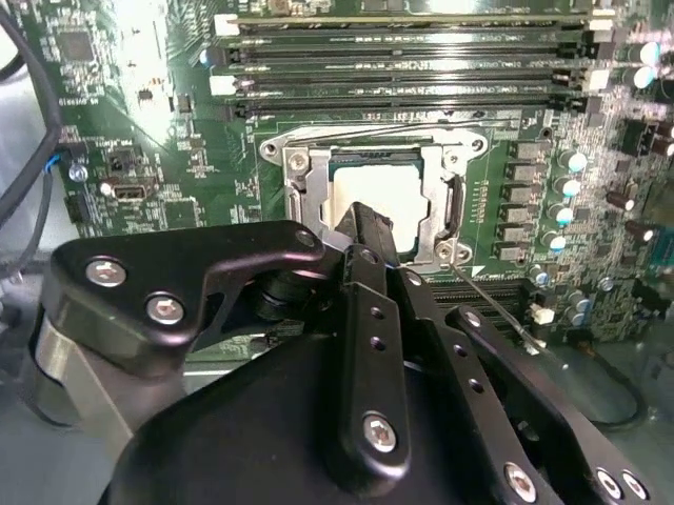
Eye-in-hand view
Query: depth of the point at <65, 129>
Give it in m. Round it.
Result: Roughly 0.18 m.
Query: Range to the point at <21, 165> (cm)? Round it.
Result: Roughly 20 cm.
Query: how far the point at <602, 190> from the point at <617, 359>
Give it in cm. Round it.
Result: Roughly 10 cm.
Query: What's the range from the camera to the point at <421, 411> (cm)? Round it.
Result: Roughly 8 cm.
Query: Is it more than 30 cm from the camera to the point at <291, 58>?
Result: No.
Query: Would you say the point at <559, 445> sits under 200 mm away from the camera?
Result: Yes.
